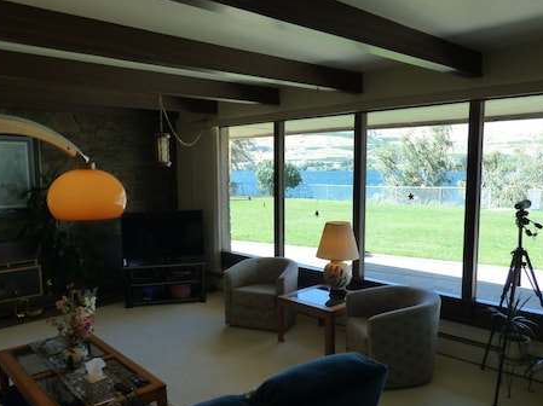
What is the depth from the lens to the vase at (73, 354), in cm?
305.9
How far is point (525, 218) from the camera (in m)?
3.299
